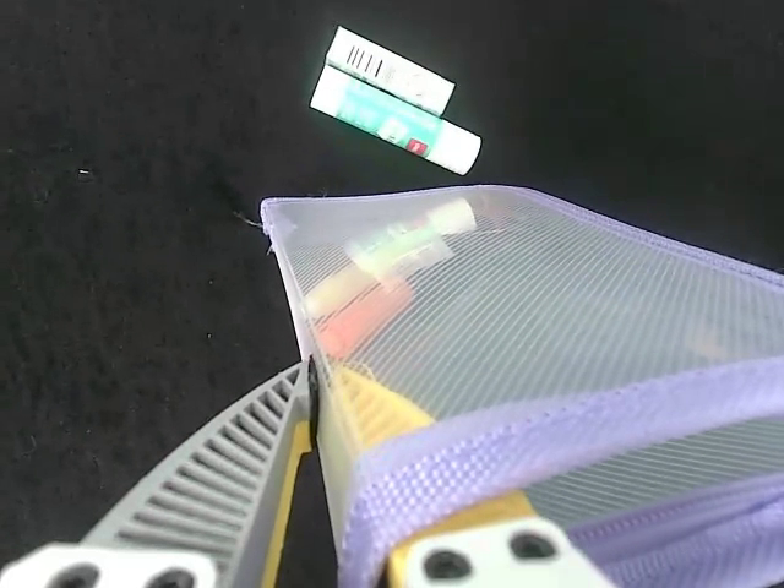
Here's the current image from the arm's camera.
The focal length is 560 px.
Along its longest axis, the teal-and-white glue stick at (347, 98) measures 8.9 centimetres.
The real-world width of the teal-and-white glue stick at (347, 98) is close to 2.2 centimetres.
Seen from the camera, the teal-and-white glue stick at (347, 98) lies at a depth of 28.2 centimetres.
